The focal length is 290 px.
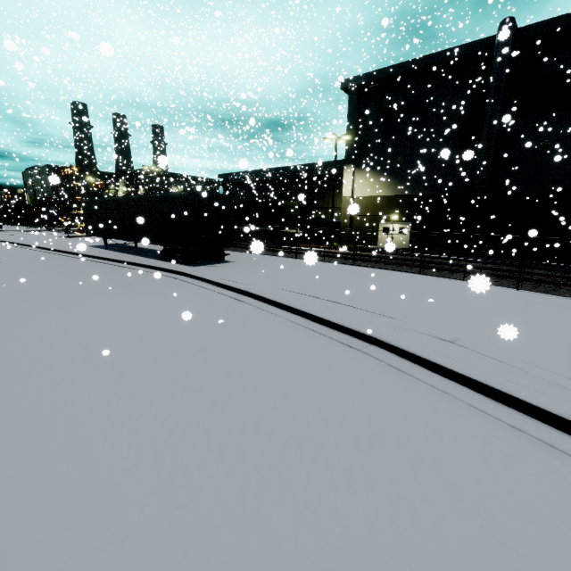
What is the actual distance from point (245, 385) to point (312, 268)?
409 inches

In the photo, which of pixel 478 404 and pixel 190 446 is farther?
pixel 478 404

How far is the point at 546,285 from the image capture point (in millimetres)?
11875

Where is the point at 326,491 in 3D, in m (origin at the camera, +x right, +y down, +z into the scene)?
(0.41, 2.04, 2.84)

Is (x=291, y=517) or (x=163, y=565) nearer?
(x=163, y=565)

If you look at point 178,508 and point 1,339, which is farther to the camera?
point 1,339

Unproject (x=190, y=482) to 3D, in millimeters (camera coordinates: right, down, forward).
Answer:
(-972, 2012, 2920)

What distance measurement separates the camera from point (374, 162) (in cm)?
2791

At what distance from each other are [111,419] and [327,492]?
9.57 ft

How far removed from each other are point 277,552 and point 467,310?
25.8ft

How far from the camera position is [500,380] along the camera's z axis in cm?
439

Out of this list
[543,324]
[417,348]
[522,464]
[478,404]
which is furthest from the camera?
[543,324]

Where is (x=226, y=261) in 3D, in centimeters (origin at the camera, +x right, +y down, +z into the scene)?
(-343, -137, 1648)

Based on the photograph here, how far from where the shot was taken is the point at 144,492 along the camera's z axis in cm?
281

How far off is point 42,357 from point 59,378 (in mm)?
1174

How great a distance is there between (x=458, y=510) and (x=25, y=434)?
4910mm

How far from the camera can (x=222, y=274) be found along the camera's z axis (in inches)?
500

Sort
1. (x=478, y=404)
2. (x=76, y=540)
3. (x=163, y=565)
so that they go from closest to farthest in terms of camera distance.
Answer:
(x=163, y=565) < (x=76, y=540) < (x=478, y=404)

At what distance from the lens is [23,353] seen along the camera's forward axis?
220 inches

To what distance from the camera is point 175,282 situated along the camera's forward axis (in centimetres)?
1216

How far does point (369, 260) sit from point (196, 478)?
15.7 metres

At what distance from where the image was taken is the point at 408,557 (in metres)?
2.30

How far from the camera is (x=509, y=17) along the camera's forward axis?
1945cm
